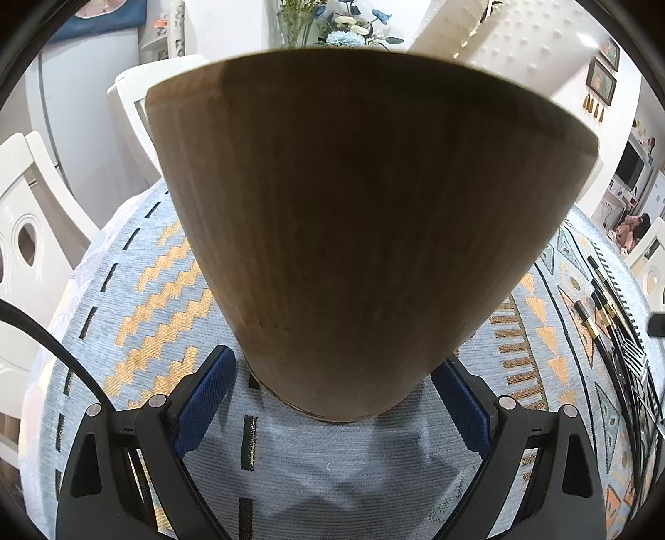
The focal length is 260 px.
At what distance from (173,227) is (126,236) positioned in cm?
4.8

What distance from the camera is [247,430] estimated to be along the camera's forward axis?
0.312ft

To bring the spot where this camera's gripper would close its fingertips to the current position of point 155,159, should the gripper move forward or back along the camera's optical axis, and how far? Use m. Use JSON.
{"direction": "forward", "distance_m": 0.160}

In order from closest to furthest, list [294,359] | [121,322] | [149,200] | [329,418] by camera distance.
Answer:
[294,359] → [329,418] → [121,322] → [149,200]

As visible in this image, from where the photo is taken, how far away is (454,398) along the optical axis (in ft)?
0.278

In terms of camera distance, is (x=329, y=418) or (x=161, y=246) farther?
(x=161, y=246)

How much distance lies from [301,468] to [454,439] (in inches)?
2.89

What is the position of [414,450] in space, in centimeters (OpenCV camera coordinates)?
(3.9, 8.0, 9.3)

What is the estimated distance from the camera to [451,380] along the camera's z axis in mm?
89

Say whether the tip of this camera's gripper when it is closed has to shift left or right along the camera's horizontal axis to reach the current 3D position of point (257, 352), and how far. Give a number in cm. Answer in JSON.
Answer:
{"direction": "left", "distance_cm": 2.1}

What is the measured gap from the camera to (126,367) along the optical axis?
0.339ft

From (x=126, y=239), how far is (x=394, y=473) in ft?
0.799

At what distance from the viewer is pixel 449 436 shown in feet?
0.318

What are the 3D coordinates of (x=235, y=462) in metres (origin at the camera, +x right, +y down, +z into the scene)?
(-0.041, 0.081, 0.084)

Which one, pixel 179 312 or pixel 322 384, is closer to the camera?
pixel 322 384

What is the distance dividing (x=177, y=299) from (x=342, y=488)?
0.446 feet

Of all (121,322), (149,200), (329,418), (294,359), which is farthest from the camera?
(149,200)

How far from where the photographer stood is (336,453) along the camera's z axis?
0.303ft

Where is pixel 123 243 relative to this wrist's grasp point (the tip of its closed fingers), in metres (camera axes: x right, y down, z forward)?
(-0.170, -0.063, 0.029)

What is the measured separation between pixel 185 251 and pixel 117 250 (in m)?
0.069

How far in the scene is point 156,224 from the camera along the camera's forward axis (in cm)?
17.6

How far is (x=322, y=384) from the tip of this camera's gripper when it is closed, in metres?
0.060

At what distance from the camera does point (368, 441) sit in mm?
97

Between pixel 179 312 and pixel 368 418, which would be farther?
pixel 179 312

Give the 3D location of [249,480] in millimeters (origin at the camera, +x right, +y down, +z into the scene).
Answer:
(-34, 87, 80)

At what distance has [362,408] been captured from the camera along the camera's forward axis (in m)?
0.086

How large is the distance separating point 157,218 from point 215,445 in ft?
0.603
